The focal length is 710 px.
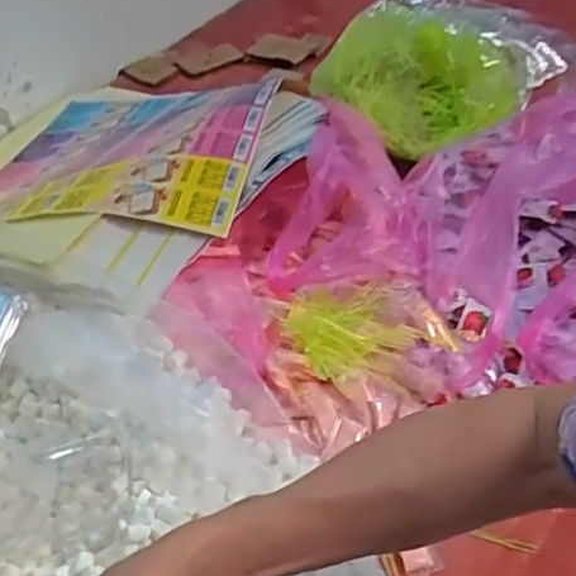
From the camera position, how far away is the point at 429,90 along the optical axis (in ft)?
2.736

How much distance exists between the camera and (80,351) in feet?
1.822

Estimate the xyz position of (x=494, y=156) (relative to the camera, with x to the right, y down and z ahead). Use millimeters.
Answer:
(201, -126, 703)

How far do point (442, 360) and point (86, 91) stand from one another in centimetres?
71.6

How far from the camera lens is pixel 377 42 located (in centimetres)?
82.4

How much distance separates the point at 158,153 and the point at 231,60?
457 millimetres

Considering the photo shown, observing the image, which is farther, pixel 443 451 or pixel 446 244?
pixel 446 244

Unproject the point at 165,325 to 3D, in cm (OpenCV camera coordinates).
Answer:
(-9.8, 3.1, 56.7)

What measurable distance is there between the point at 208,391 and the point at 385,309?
0.166 metres

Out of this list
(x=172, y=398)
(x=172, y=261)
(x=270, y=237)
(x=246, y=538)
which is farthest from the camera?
(x=270, y=237)

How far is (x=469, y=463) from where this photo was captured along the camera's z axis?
1.132 ft

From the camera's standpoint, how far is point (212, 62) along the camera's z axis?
111.4 centimetres

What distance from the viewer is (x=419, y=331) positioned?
594 millimetres

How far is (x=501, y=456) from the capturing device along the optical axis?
1.139 ft

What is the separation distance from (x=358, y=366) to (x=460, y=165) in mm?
246

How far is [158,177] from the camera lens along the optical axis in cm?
68.3

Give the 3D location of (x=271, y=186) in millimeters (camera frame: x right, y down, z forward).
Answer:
(-16, -98, 714)

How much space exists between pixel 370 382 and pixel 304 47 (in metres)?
0.739

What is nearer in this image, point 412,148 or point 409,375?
point 409,375

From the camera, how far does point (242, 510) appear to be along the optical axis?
0.327 m

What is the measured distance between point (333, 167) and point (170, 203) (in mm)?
152

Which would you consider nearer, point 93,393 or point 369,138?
point 93,393

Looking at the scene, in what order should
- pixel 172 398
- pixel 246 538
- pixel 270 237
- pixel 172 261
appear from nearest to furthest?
1. pixel 246 538
2. pixel 172 398
3. pixel 172 261
4. pixel 270 237
